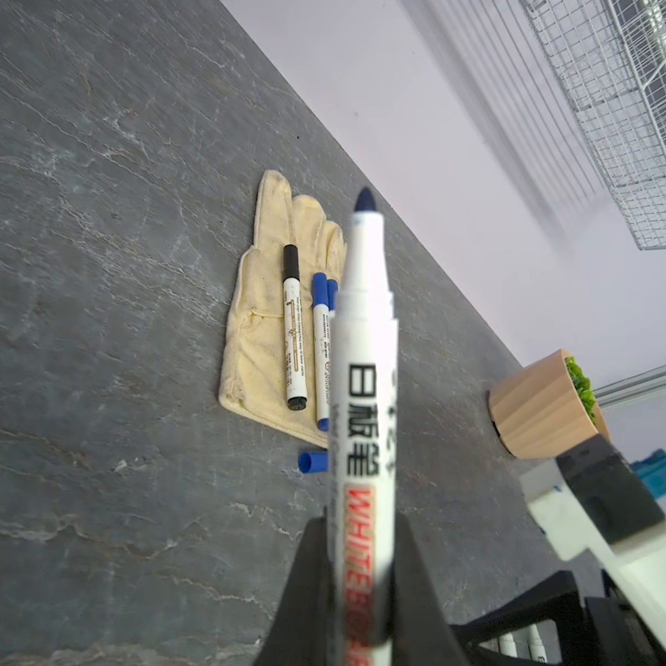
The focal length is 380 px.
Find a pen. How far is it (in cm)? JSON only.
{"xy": [365, 324], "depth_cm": 6.6}
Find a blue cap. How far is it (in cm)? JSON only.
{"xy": [313, 461], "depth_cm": 26.0}
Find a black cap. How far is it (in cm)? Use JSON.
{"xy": [291, 267], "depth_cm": 31.9}
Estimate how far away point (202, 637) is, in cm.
17.9
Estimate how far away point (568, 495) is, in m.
0.154
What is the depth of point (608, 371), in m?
0.836
